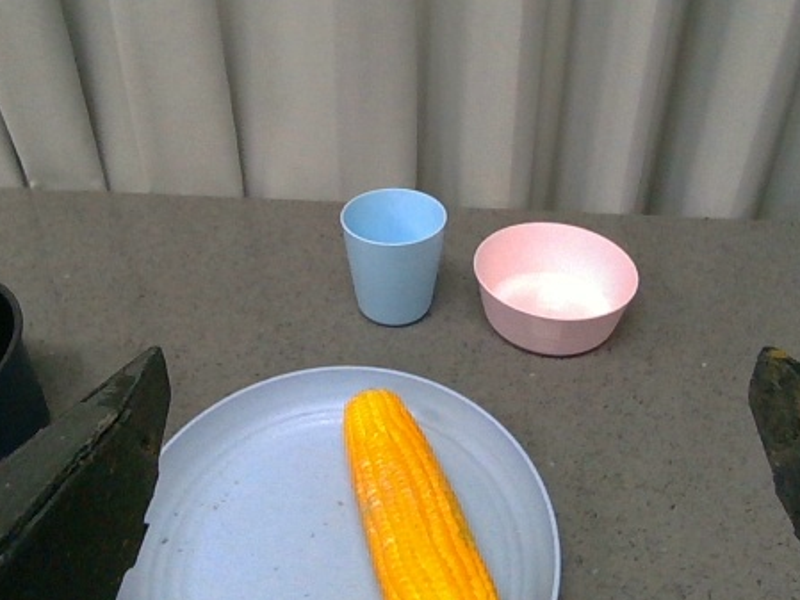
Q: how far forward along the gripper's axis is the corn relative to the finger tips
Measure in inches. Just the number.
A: 5.8
